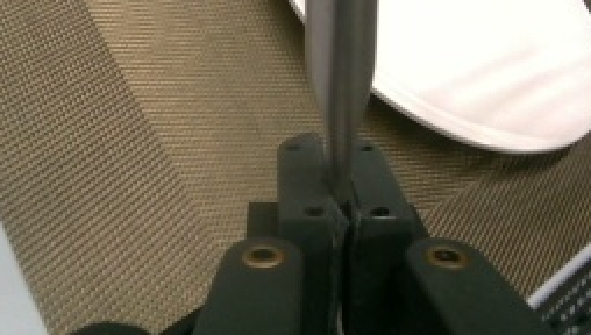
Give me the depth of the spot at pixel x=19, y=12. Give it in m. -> 0.181 m.
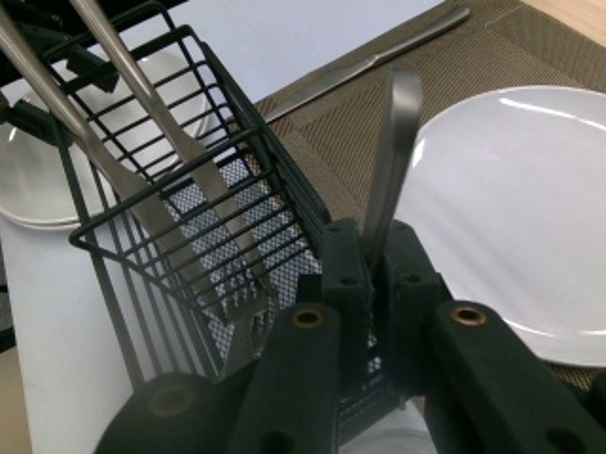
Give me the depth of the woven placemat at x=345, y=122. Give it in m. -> 0.339 m.
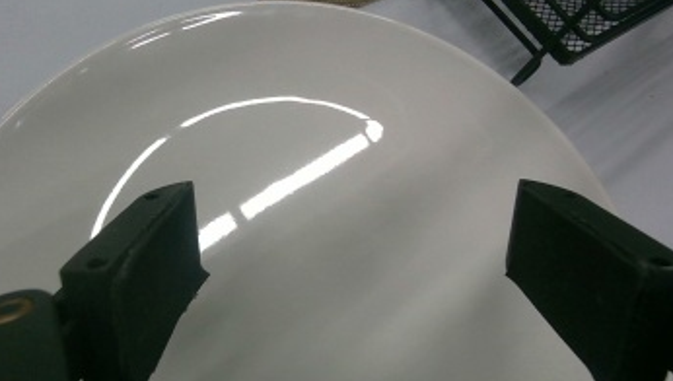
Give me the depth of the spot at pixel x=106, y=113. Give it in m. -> 0.131 m.
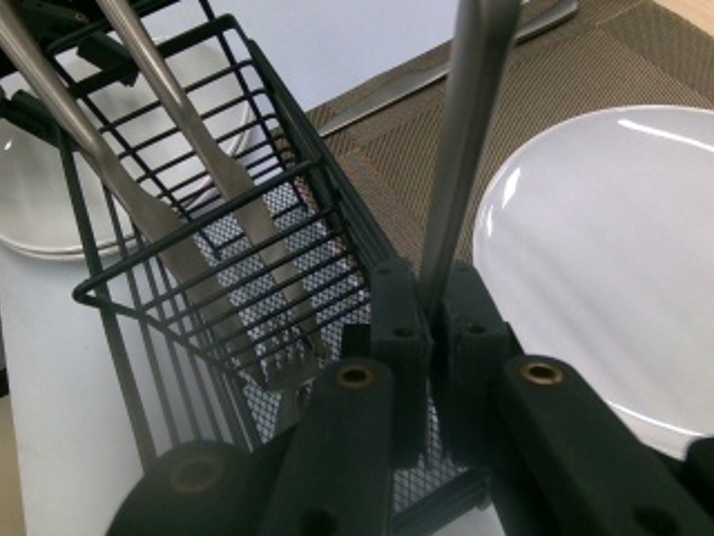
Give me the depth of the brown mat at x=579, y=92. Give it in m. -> 0.320 m.
